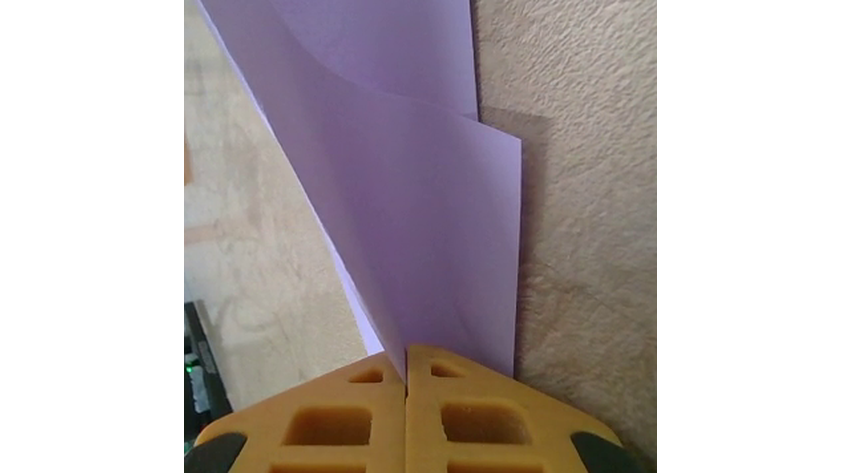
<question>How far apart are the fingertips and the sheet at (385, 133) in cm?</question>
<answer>The fingertips are 4.3 centimeters from the sheet at (385, 133).</answer>
